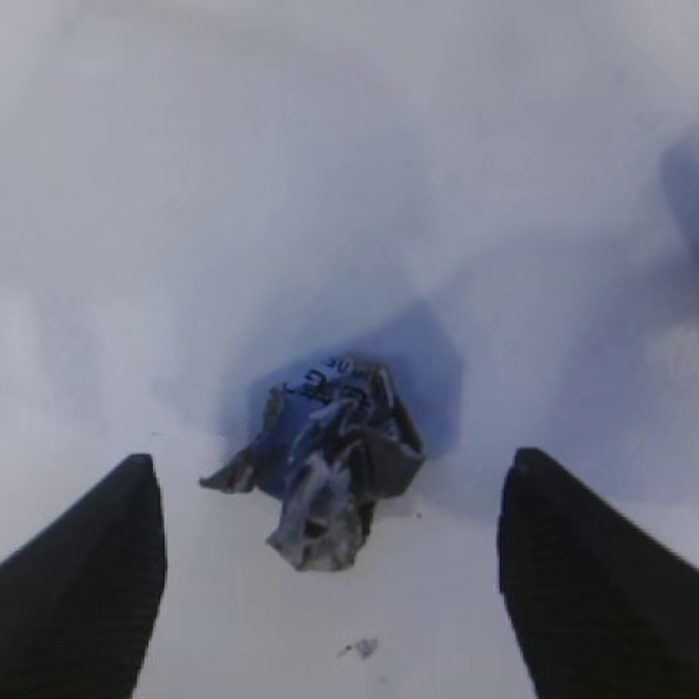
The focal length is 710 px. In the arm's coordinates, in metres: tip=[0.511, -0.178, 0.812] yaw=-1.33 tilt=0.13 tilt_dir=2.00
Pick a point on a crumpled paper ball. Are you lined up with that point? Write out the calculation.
Crumpled paper ball: pixel (328, 459)
Going straight down, the gripper lands at: (326, 471)
Error right in the picture ≈ 0.001 m
Error up in the picture ≈ 0.007 m
Picture right, in the arm's axes = (cos(yaw), sin(yaw)) = (cos(-1.33), sin(-1.33)) = (0.238, -0.971)
Picture up, in the arm's axes = (-sin(yaw), cos(yaw)) = (0.971, 0.238)
Move = error right × picture right + error up × picture up = 0.001 × (0.238, -0.971) + 0.007 × (0.971, 0.238) = (0.007, 0.001) m
New position = tip + move = (0.511, -0.178) + (0.007, 0.001) = (0.518, -0.177) m
Length of the move = √(0.007² + 0.001²) = 0.007 m
Lined up (within 0.02 m)? 0.007 < 0.02, so yes
